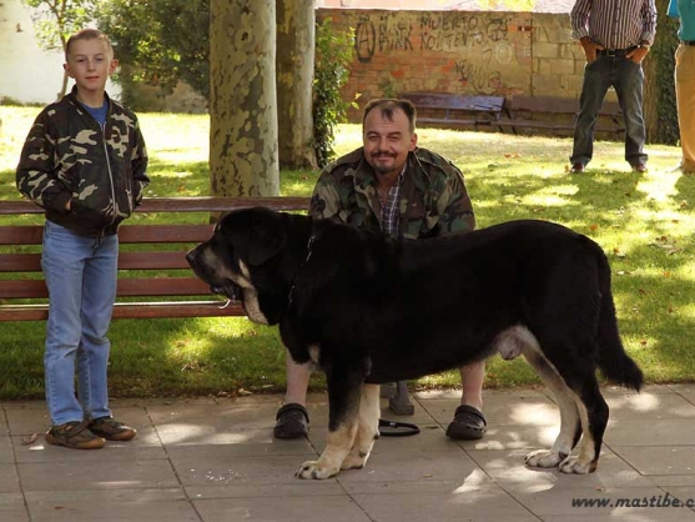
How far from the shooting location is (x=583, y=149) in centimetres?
1504

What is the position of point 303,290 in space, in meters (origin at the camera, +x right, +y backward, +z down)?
(-0.20, -6.25, 0.14)

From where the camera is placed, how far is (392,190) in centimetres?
707

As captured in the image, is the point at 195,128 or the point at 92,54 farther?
the point at 195,128

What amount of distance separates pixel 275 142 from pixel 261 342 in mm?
2302

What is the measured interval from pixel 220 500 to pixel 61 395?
1290mm

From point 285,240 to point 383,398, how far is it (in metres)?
1.88

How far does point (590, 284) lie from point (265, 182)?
468 cm

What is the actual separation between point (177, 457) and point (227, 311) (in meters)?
1.41

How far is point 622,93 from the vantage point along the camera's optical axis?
48.5 ft

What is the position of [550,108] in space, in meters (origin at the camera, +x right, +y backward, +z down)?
(4.13, -27.08, -3.10)

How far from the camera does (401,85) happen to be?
29.1 m

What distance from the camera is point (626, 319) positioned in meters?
9.46

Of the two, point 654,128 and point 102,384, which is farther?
point 654,128

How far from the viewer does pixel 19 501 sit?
5.84 m

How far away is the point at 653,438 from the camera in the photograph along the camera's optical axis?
6966 millimetres

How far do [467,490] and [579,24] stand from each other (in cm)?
978

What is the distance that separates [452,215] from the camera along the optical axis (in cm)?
711

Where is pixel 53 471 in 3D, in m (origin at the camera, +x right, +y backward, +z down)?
(-1.40, -6.33, 1.00)

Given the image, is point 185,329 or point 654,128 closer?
point 185,329

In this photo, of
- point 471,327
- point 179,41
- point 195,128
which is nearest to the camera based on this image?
point 471,327

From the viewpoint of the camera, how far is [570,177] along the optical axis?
48.2ft

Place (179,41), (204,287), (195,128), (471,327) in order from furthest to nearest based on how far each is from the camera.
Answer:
(179,41) → (195,128) → (204,287) → (471,327)
